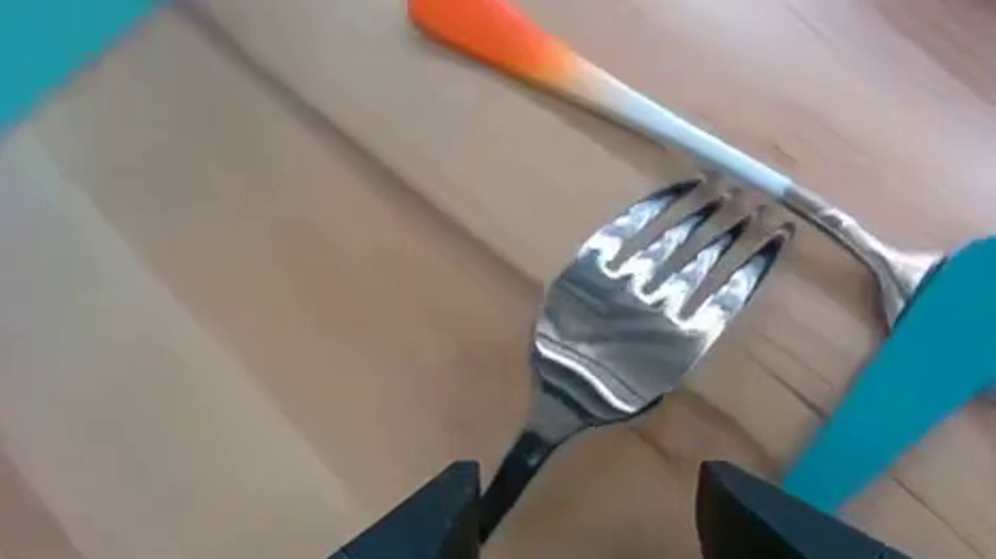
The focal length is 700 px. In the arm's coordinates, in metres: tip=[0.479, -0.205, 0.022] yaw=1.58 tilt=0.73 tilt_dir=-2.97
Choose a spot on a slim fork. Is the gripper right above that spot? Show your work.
Slim fork: at (636, 316)
Where the gripper would land: (612, 513)
Gap right in the image ≈ 0.006 m
Gap up in the image ≈ 0.029 m
Image right, in the arm's axes = (cos(yaw), sin(yaw)) = (cos(1.58), sin(1.58)) = (-0.009, 1.000)
Image up, in the arm's axes = (-sin(yaw), cos(yaw)) = (-1.000, -0.009)
Move = gap right × image right + gap up × image up = 0.006 × (-0.009, 1.000) + 0.029 × (-1.000, -0.009) = (-0.029, 0.006) m
Target = tip + move = (0.479, -0.205) + (-0.029, 0.006) = (0.450, -0.199) m
Distance to move = √((-0.029)² + 0.006²) = 0.030 m
Lined up (within 0.02 m)? 0.030 ≥ 0.02, so no
